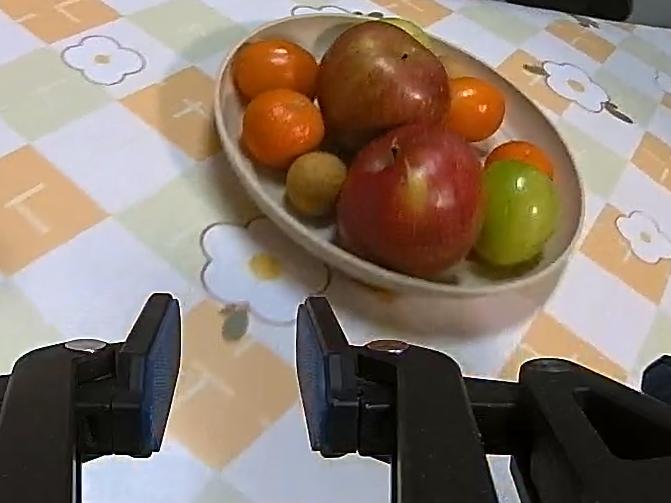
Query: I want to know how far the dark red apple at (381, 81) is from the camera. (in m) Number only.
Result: 0.329
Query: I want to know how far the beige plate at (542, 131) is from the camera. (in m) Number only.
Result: 0.399
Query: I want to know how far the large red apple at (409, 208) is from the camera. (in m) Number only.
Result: 0.284
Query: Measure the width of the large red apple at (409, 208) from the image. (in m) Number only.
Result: 0.059
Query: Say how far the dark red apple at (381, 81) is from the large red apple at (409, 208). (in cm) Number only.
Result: 6.9
